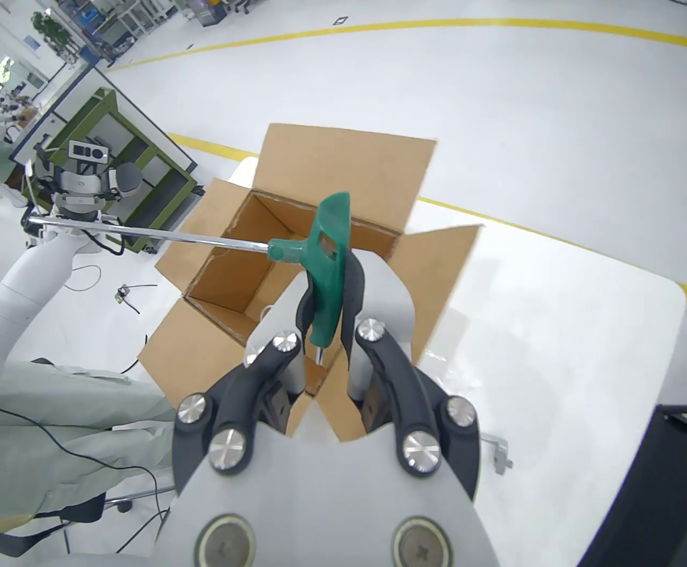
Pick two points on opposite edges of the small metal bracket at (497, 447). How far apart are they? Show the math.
True span: about 4.4 cm
Edges: (491, 434), (506, 468)
Apparent span = sqrt((506 - 491)^2 + (468 - 434)^2) = 37 px
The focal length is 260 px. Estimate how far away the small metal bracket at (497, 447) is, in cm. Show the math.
Depth = focal length * true span / apparent span = 260 * 4.4 / 37 = 30.9 cm
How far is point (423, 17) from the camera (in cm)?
171.9
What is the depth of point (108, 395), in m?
0.68
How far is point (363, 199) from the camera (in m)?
0.35
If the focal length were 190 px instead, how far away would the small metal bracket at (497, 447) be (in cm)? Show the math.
Depth = focal length * true span / apparent span = 190 * 4.4 / 37 = 22.6 cm
